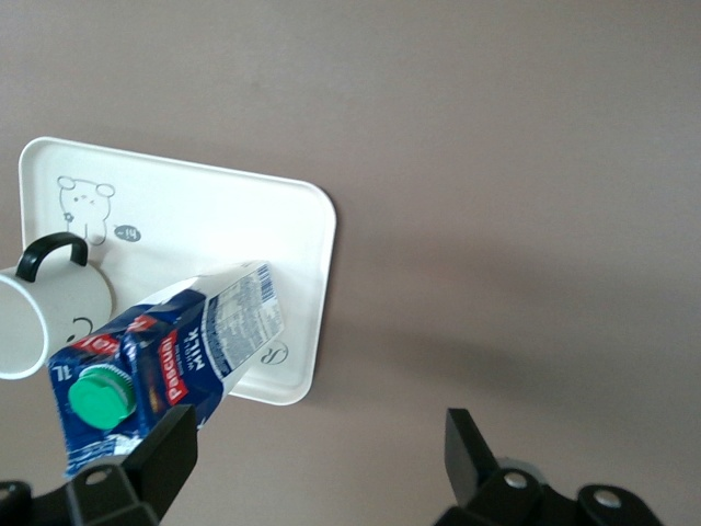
Q: To grab the tray at column 159, row 219, do I steer left or right?
A: Left.
Q: The cup at column 55, row 304 is on the left or the right of the end effector?
A: Left.
Q: Still short of the tray at column 159, row 219 after the jaws advance 10 cm straight ahead? Return a boolean.
A: True
